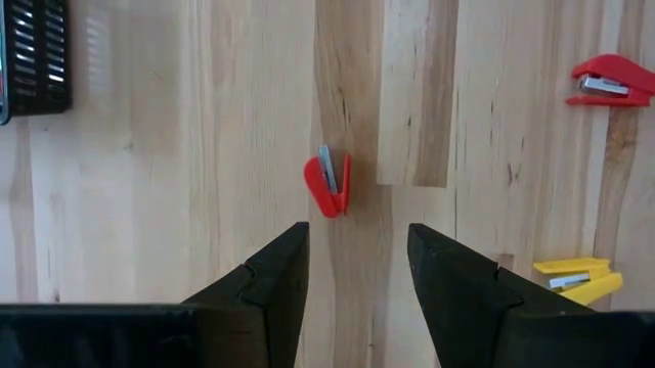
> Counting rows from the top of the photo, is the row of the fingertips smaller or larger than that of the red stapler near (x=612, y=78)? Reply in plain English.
The row number is larger for the fingertips.
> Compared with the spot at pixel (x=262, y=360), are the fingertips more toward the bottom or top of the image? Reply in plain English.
The fingertips are nearer the top of the image than the spot at pixel (x=262, y=360).
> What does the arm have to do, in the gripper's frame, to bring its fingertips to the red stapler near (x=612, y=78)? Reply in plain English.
The hand-frame displacement from the fingertips to the red stapler near (x=612, y=78) is 0.141 meters right, 0.050 meters up and 0.089 meters forward.
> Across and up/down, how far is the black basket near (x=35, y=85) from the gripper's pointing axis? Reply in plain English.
The sideways and vertical offset from the gripper's axis to the black basket near (x=35, y=85) is 0.199 meters left and 0.045 meters up.
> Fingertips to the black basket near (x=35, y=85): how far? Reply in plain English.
The black basket is located 0.238 meters from the end effector's fingertips.
